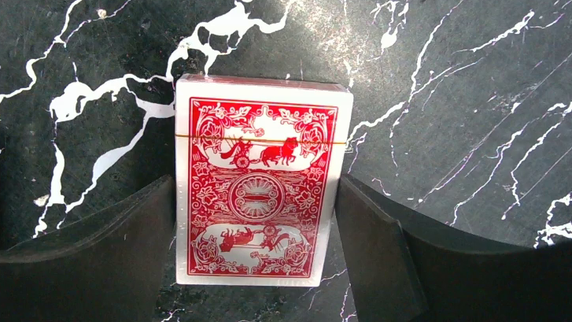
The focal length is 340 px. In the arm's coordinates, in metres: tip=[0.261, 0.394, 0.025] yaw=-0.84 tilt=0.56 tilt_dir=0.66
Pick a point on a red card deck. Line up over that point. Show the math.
Red card deck: pixel (262, 128)
Where the gripper would land: (255, 180)
Error right in the picture ≈ 0.002 m
Error up in the picture ≈ 0.028 m
Picture right, in the arm's axes = (cos(yaw), sin(yaw)) = (cos(-0.84), sin(-0.84)) = (0.667, -0.745)
Picture up, in the arm's axes = (-sin(yaw), cos(yaw)) = (0.745, 0.667)
Move = error right × picture right + error up × picture up = 0.002 × (0.667, -0.745) + 0.028 × (0.745, 0.667) = (0.022, 0.017) m
Target = tip + move = (0.261, 0.394) + (0.022, 0.017) = (0.283, 0.411) m
Length of the move = √(0.022² + 0.017²) = 0.028 m
Lined up before the move (within 0.02 m)? 0.028 ≥ 0.02, so no
